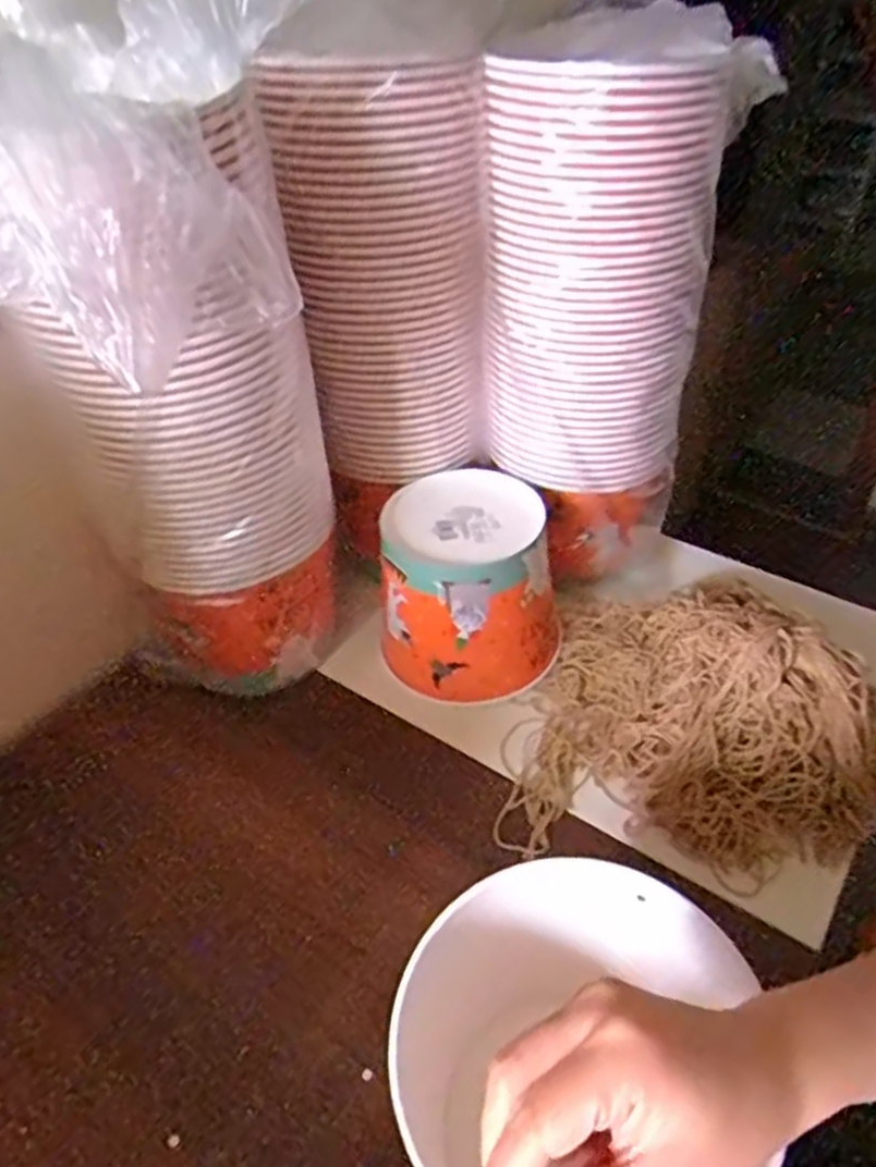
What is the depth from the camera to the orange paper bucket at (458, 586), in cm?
65.7
